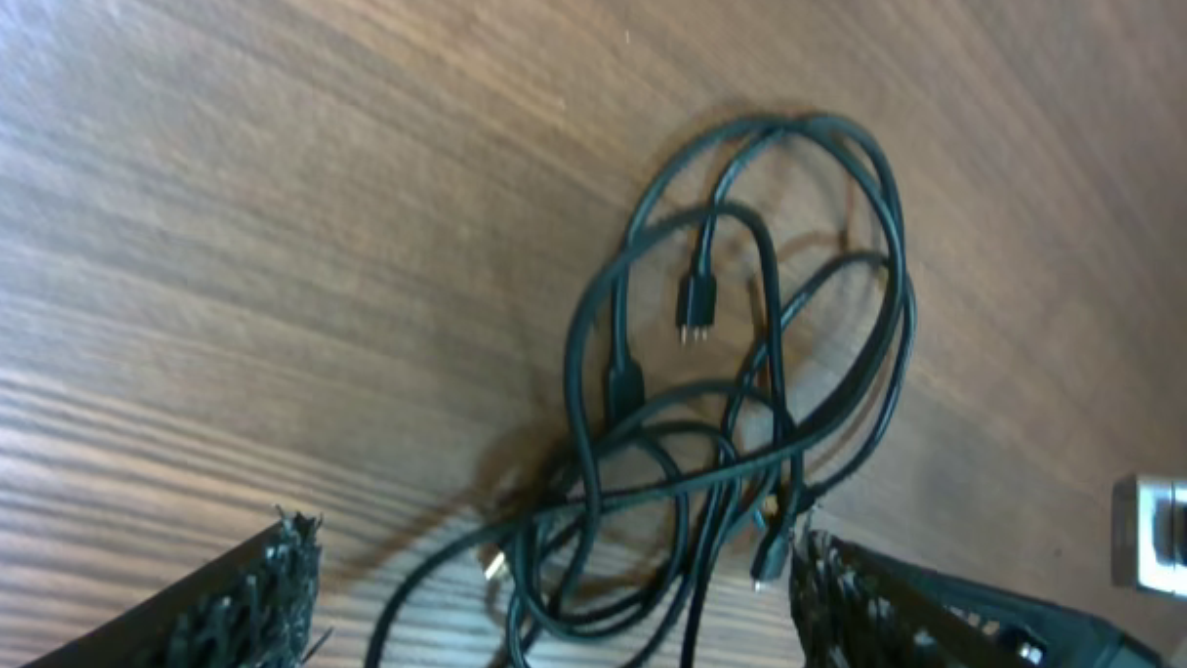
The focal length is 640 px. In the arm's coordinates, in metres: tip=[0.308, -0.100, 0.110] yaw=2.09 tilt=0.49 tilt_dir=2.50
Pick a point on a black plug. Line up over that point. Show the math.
Black plug: pixel (699, 286)
Going straight down, the gripper lands at: (388, 344)
Offset right in the image ≈ 0.122 m
Offset up in the image ≈ 0.010 m
Image right, in the arm's axes = (cos(yaw), sin(yaw)) = (cos(2.09), sin(2.09)) = (-0.496, 0.868)
Image up, in the arm's axes = (-sin(yaw), cos(yaw)) = (-0.868, -0.496)
Move = offset right · image right + offset up · image up = 0.122 · (-0.496, 0.868) + 0.010 · (-0.868, -0.496) = (-0.069, 0.101) m
Target = tip + move = (0.308, -0.100) + (-0.069, 0.101) = (0.239, 0.001) m
Distance to move = √((-0.069)² + 0.101²) = 0.122 m
Lined up before the move (within 0.02 m)? 0.122 ≥ 0.02, so no
